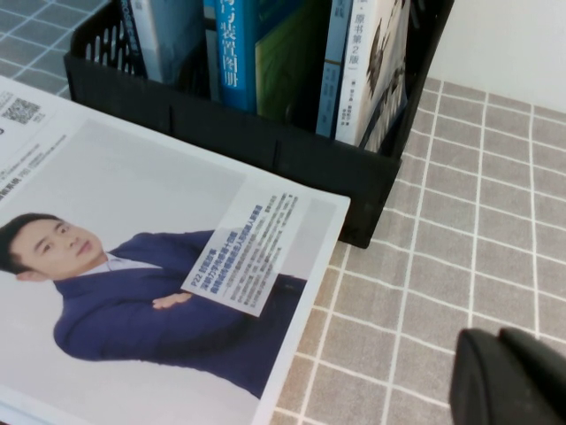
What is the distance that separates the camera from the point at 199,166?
394 millimetres

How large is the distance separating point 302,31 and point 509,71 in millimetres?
258

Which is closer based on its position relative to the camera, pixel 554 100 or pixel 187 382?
pixel 187 382

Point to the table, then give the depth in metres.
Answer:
[460, 230], 0.454 metres

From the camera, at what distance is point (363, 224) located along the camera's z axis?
40.8 centimetres

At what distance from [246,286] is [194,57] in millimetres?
177

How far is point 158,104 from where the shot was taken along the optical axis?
389mm

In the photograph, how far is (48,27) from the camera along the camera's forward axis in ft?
1.80

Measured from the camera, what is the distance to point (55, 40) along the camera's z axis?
538mm

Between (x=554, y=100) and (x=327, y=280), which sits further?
(x=554, y=100)

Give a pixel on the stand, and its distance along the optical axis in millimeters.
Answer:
(266, 146), 383 millimeters

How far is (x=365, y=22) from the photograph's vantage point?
1.074 ft

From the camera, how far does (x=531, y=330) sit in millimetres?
397

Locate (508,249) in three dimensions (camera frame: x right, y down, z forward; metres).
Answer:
(0.188, 0.021, 0.448)

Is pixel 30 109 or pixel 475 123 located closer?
pixel 30 109

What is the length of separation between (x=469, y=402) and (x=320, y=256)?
0.25 metres

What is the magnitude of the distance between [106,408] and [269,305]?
0.348 ft

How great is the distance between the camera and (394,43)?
18.07 inches

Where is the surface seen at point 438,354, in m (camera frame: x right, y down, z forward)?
(0.108, 0.090, 0.373)
